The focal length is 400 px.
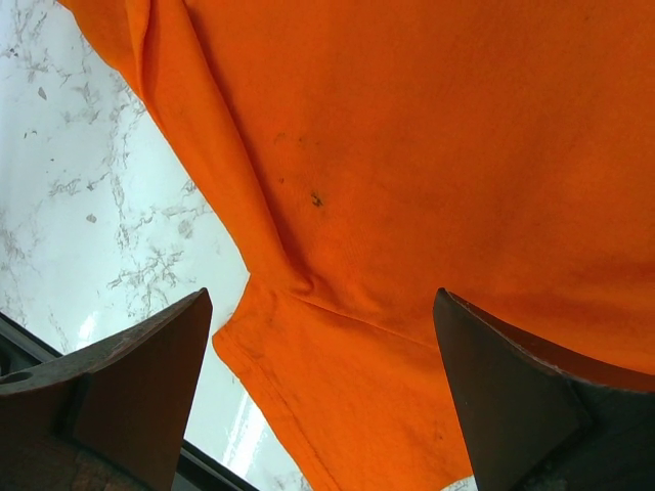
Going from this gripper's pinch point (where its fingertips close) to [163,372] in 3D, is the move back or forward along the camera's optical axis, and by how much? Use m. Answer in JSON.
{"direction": "back", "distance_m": 0.041}

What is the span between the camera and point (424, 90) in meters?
0.208

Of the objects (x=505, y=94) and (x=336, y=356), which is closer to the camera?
(x=505, y=94)

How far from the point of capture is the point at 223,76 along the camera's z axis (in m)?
0.246

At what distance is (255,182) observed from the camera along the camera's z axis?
0.796ft

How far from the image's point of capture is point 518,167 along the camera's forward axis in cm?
19.9

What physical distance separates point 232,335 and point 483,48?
228 millimetres

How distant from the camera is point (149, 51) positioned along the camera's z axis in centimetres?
24.9

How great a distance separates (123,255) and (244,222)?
12.5 cm

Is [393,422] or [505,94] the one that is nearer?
[505,94]

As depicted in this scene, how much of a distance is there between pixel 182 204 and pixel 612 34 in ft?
0.845

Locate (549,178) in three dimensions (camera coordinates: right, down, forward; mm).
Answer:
(110, -33, 195)

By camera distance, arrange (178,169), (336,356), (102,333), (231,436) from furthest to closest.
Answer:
(102,333) > (231,436) > (178,169) > (336,356)

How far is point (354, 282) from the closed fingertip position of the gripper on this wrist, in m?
0.092

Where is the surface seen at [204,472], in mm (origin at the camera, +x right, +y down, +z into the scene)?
(-98, 183, 321)

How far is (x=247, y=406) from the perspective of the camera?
29.1 centimetres

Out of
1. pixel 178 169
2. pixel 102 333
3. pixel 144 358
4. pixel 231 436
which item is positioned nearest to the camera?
pixel 144 358

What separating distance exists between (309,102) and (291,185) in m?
0.049

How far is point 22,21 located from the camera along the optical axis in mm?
304

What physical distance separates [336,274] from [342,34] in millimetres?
136

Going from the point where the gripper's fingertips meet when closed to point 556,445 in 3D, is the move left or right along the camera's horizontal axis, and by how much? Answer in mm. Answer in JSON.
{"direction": "right", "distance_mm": 44}

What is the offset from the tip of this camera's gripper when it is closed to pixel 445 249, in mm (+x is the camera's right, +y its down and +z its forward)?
(67, -19, 69)

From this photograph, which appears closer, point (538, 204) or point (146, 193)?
point (538, 204)

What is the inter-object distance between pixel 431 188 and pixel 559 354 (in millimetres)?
139

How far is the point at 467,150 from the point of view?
0.676 ft

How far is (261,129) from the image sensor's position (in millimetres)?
244

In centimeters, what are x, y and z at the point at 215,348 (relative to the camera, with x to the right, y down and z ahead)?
(-7.9, 7.2, 28.4)
